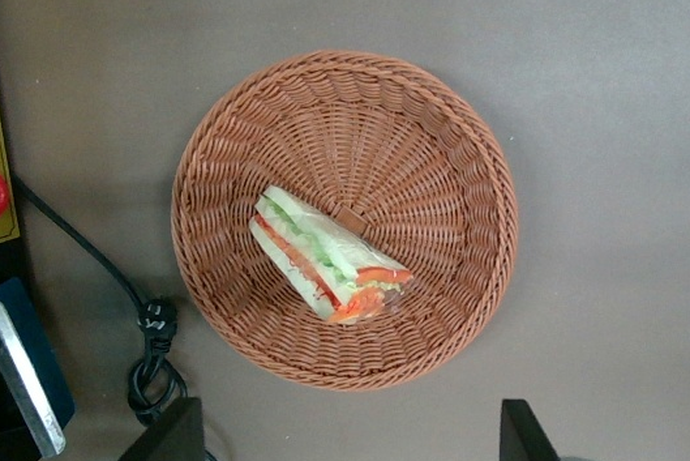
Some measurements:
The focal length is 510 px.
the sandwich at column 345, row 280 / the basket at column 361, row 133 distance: 14.3 cm
